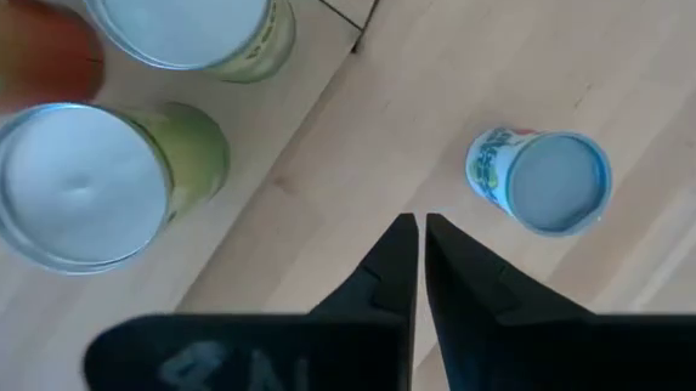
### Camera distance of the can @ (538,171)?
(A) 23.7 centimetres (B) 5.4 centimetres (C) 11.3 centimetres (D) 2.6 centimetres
(A) 23.7 centimetres

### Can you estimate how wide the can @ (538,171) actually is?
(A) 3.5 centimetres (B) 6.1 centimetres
(B) 6.1 centimetres

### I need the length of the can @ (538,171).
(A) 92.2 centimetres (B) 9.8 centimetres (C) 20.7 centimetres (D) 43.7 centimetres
(B) 9.8 centimetres

